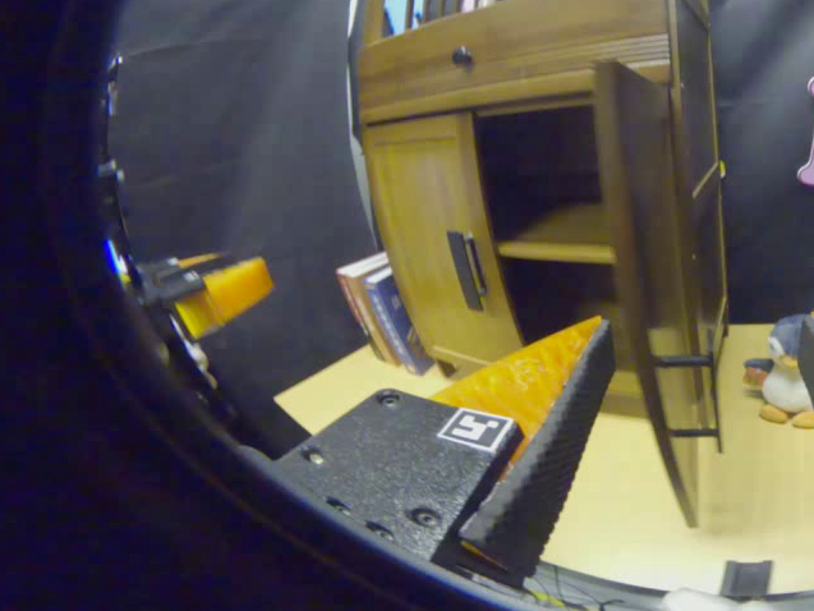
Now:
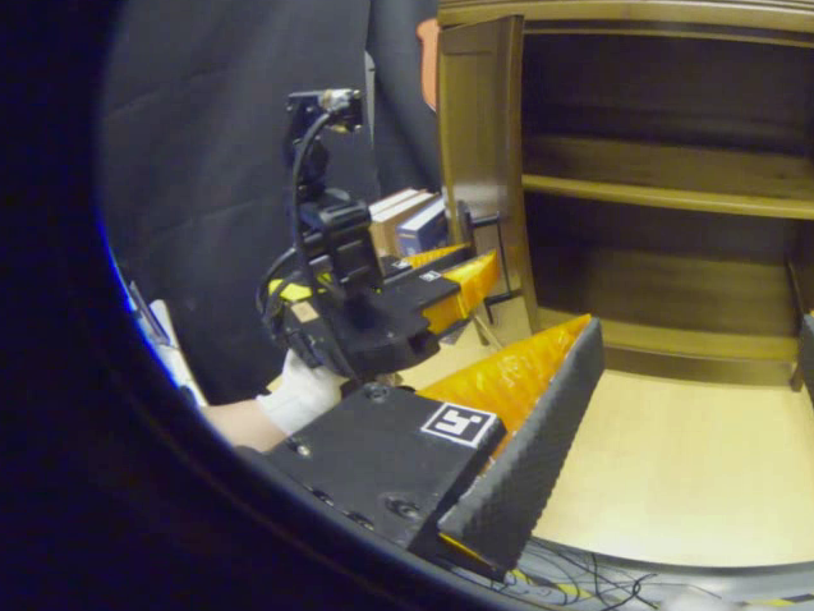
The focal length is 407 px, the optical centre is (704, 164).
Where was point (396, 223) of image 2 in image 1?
[365, 277]
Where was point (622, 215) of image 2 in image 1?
[570, 267]
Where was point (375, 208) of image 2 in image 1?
[352, 266]
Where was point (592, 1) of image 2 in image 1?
[443, 93]
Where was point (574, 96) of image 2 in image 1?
[510, 163]
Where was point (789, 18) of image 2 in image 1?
[576, 79]
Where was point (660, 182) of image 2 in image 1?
[536, 237]
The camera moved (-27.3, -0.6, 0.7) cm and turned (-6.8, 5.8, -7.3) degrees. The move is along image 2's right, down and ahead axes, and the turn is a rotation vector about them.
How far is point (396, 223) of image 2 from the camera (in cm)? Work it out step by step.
Match in image 1: (365, 277)
Lens distortion: too large to triangulate
Depth ≈ 54.5 cm
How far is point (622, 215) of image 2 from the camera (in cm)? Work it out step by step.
Match in image 1: (570, 267)
Lens distortion: too large to triangulate
Depth ≈ 94.4 cm
